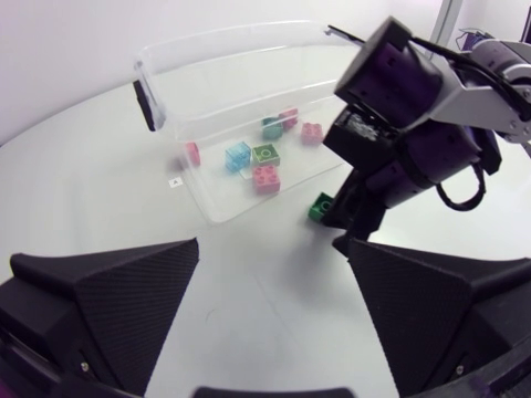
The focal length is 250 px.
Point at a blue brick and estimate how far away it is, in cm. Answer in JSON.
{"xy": [237, 155], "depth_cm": 36.5}
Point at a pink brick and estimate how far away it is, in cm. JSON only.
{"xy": [264, 176], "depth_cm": 32.9}
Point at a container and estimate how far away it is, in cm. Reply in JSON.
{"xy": [225, 77], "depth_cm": 30.7}
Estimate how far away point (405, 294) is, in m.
0.062
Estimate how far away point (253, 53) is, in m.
0.306
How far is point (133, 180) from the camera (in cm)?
33.2
